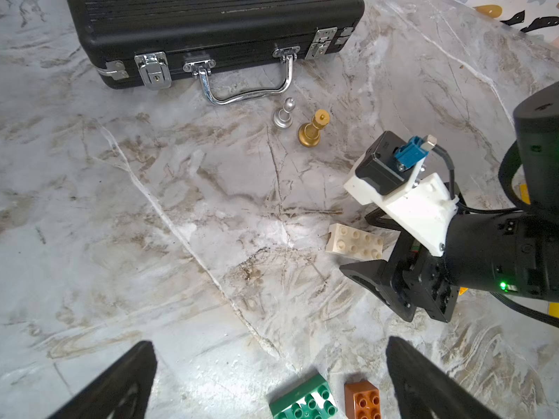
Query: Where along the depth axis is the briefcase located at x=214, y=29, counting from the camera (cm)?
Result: 23.0 centimetres
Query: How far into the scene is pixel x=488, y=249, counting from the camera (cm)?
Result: 17.0 centimetres
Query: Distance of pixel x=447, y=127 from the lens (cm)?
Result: 37.7 centimetres
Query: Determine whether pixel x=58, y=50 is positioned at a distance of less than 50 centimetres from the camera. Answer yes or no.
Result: yes
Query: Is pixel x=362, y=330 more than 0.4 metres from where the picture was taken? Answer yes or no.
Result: no
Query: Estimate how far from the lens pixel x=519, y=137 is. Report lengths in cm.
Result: 13.1 centimetres
